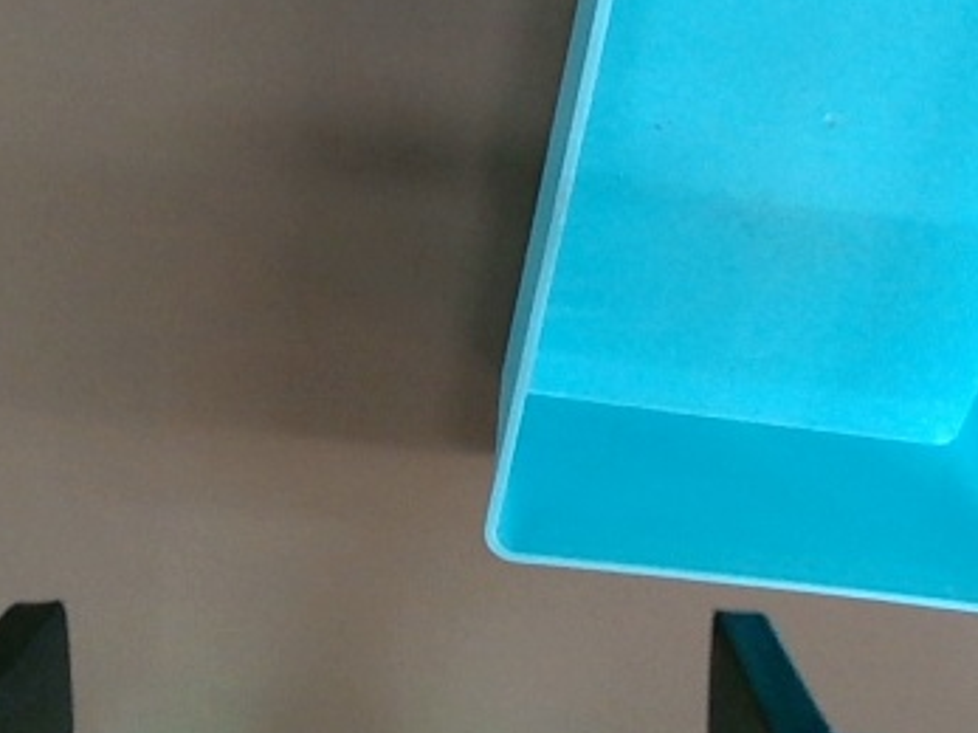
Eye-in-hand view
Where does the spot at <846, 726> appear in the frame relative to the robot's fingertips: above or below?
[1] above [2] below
[2] below
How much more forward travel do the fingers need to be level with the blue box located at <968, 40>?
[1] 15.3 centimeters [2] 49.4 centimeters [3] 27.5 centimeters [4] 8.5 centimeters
[3] 27.5 centimeters
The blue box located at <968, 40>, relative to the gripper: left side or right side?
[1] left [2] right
[2] right
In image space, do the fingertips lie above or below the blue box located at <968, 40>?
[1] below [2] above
[1] below
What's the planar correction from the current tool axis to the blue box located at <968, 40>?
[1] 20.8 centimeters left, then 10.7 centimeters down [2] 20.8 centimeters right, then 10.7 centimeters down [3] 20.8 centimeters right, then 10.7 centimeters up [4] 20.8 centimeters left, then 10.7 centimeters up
[3] 20.8 centimeters right, then 10.7 centimeters up
